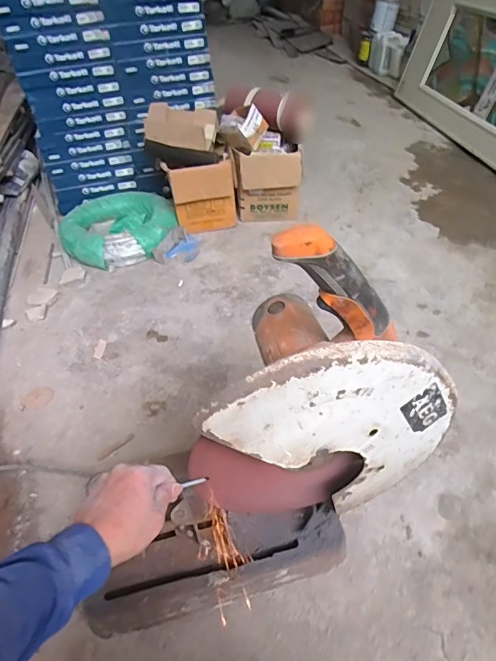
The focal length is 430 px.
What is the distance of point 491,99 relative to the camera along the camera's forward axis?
6.328 ft

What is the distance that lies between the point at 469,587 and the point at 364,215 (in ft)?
4.226

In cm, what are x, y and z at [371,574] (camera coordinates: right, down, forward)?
(21.9, 43.5, 77.3)

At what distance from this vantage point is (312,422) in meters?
0.448

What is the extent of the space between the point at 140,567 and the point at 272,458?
419mm

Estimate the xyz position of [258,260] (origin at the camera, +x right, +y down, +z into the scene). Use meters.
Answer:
(0.035, -0.235, 1.467)

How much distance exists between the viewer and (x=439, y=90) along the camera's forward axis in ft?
7.454

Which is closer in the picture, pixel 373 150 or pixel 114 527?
pixel 114 527

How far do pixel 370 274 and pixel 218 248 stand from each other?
1.780 ft

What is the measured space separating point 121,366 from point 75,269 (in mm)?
498

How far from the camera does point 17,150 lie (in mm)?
1915

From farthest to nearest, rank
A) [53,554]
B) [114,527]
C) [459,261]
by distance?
1. [459,261]
2. [114,527]
3. [53,554]

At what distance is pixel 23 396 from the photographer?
1.099 m

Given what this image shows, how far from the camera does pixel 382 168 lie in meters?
1.980

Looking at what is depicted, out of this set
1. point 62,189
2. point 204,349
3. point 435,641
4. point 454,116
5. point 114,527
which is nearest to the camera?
point 114,527

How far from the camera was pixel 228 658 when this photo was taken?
69.6 cm

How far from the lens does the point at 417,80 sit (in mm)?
2450

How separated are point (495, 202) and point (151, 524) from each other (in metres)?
1.703

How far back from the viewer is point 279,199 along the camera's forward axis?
1.618 m

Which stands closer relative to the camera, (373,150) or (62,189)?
(62,189)

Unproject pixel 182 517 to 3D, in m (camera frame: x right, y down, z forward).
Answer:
(-0.111, 0.317, 0.737)

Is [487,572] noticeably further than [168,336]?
No

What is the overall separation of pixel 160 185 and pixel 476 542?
161.2 centimetres
